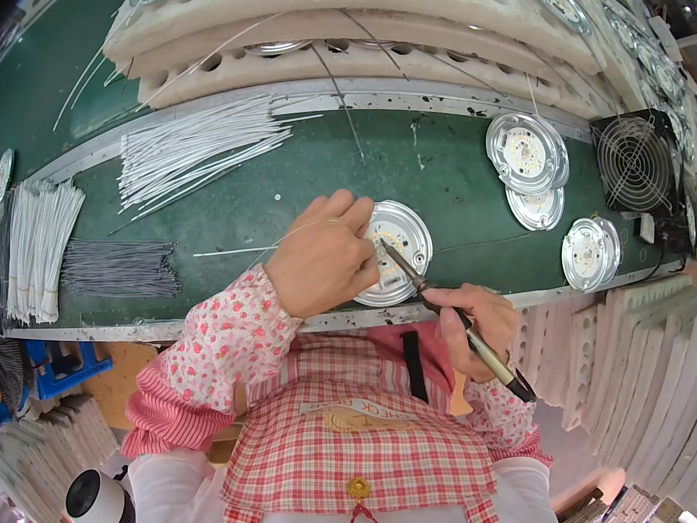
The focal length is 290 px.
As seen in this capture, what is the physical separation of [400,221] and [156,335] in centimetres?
30.8

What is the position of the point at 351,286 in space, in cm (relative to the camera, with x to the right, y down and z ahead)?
(0.3, 2.2, 25.1)

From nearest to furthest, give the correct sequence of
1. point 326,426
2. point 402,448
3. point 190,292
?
point 402,448 → point 326,426 → point 190,292

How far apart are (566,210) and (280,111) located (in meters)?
0.388

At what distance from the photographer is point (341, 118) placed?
0.923ft

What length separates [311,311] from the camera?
0.764 ft

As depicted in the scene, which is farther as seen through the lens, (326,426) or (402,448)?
(326,426)

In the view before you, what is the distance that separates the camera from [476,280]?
0.307 m

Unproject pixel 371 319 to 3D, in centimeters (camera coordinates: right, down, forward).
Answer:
(2.5, 6.1, 29.8)

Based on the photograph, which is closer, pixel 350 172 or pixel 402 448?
pixel 402 448

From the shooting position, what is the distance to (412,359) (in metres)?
0.416

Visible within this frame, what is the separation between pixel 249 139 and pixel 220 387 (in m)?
0.243

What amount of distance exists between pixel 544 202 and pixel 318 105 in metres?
0.301

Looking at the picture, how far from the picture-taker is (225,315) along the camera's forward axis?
199 millimetres

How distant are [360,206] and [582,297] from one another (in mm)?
703

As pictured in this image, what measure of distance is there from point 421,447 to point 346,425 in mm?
72

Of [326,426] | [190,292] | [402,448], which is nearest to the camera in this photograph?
[402,448]

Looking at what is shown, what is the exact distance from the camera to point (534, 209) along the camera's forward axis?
30.6 centimetres

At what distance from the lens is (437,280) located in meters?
0.302

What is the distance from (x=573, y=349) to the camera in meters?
0.520

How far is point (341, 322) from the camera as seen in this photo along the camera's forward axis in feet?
0.978

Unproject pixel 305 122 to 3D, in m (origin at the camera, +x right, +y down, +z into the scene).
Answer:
(-0.047, -0.147, 0.278)
